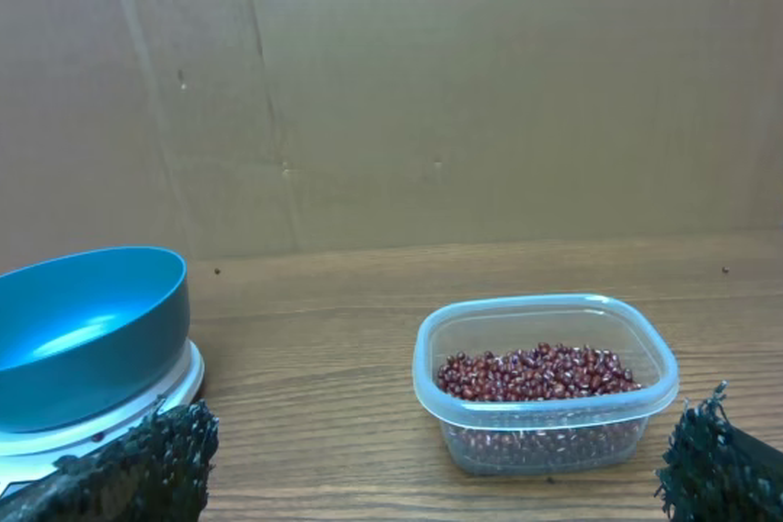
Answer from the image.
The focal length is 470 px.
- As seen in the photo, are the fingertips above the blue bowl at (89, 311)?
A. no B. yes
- A
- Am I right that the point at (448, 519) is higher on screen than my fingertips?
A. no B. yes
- A
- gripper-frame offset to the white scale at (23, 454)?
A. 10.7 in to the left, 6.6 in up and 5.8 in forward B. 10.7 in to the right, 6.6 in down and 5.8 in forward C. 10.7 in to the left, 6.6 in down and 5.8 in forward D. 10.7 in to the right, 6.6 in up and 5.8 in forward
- C
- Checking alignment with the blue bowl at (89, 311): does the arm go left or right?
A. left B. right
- A
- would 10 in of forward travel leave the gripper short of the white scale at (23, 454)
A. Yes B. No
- B
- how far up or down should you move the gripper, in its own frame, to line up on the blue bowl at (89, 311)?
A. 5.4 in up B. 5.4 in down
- B
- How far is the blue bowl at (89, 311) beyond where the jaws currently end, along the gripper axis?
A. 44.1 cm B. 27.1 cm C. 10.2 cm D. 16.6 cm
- B
